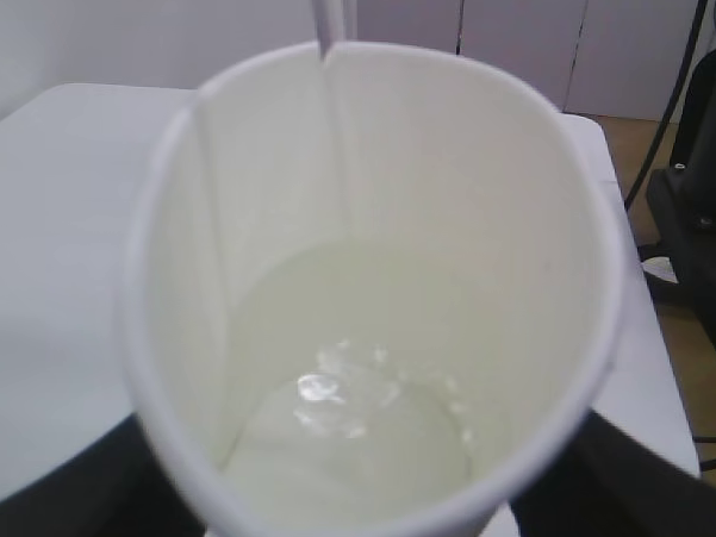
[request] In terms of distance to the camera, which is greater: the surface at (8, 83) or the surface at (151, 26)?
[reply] The surface at (151, 26).
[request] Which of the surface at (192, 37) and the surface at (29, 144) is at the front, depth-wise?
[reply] The surface at (29, 144).
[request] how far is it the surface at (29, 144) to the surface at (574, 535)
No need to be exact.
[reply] 596 mm.
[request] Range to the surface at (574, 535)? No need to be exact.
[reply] 80 mm.
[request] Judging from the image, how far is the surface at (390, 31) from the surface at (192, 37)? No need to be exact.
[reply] 1510 mm.
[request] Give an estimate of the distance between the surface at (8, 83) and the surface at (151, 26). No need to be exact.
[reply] 214 mm.
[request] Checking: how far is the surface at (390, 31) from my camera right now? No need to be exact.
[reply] 2128 mm.
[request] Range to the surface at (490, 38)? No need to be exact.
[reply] 2099 mm.
